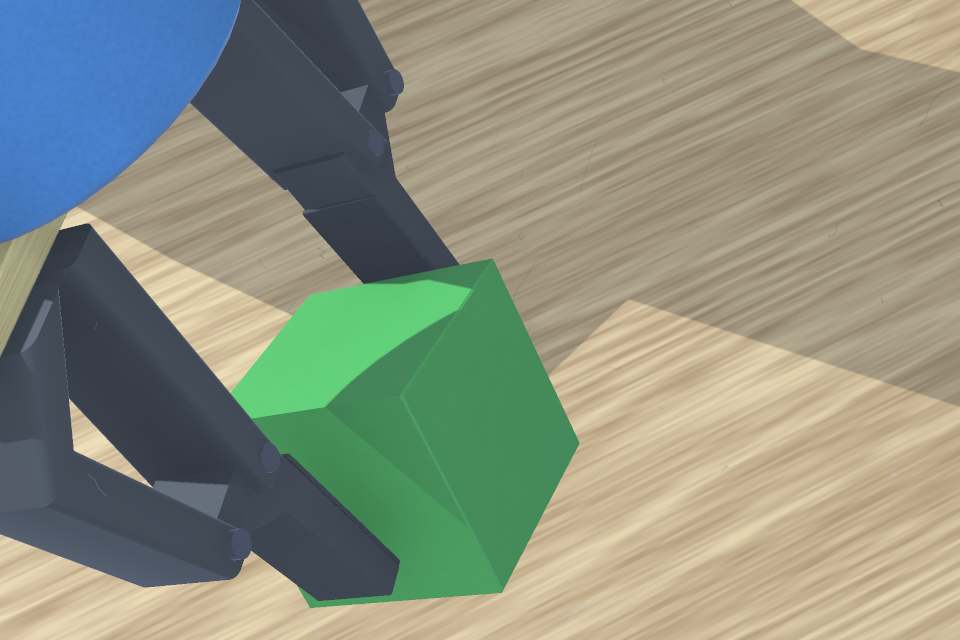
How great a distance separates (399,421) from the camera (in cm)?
27.3

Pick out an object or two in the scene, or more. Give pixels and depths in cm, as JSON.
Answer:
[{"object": "block", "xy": [420, 422], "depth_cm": 27.3}]

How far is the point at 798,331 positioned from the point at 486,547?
0.156m

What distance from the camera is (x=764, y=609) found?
1.256 feet

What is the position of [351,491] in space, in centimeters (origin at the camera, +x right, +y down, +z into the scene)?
(-2.2, 2.9, 28.6)

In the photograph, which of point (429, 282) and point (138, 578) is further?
point (429, 282)

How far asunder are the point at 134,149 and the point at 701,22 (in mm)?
266

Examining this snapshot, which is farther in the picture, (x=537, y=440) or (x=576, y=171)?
(x=576, y=171)

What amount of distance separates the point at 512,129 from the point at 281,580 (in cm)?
13.4

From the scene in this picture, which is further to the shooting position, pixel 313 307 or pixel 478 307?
pixel 313 307

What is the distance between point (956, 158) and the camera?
1.430ft

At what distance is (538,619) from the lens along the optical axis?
1.256ft

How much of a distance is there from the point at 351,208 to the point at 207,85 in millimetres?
35

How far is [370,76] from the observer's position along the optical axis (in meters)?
0.298

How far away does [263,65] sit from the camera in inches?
10.71

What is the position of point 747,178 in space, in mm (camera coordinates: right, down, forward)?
(69, -37, 434)

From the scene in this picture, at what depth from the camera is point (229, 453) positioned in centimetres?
24.9

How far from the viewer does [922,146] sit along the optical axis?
438 millimetres
